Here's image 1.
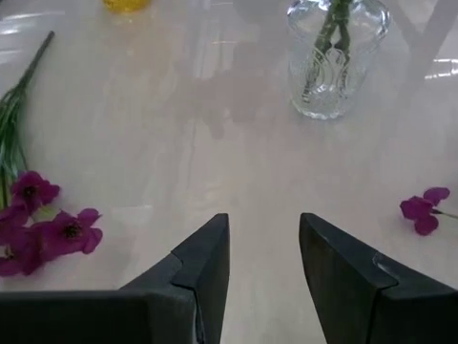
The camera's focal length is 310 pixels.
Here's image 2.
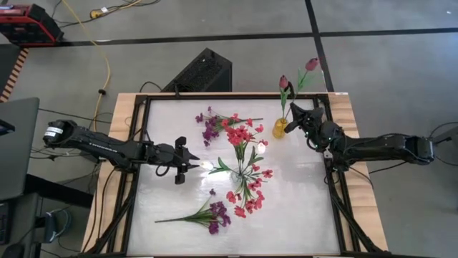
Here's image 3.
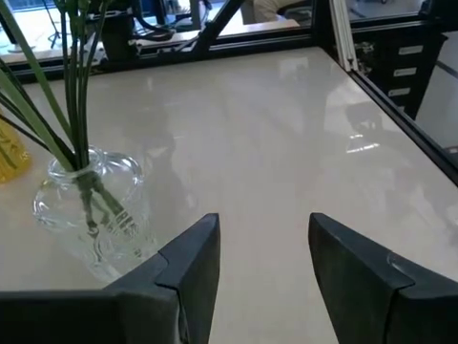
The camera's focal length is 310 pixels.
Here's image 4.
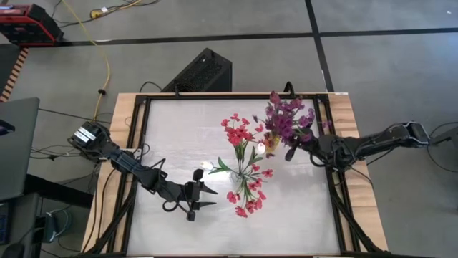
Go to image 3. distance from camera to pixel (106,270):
23.0cm
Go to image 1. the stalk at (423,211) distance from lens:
19.5cm
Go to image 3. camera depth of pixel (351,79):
46.4cm
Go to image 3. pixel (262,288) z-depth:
22.3cm
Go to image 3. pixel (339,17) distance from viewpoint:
49.9cm
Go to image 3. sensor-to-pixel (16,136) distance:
35.9cm
